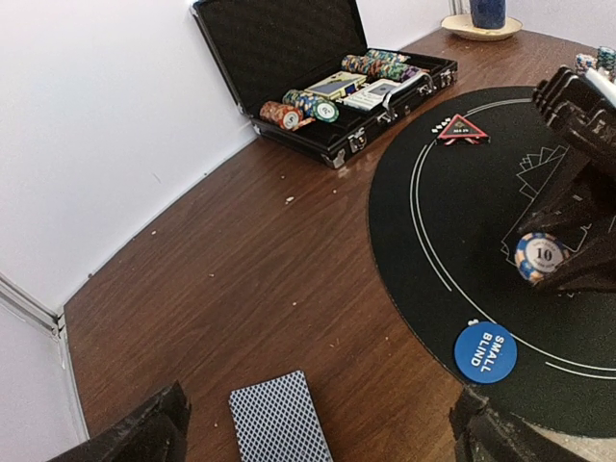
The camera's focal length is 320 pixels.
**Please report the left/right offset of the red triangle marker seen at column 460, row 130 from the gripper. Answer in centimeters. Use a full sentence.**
The TCP must translate sideways to align with the red triangle marker seen at column 460, row 130, by 17.4 cm right.

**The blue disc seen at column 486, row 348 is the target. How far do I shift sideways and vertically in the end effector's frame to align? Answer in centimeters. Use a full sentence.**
To line the gripper up with the blue disc seen at column 486, row 348 in its own frame, it should move 12.3 cm right and 7.1 cm down.

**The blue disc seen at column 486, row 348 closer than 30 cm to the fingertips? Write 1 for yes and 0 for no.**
1

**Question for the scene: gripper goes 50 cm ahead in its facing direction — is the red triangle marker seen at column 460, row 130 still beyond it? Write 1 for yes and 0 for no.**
0

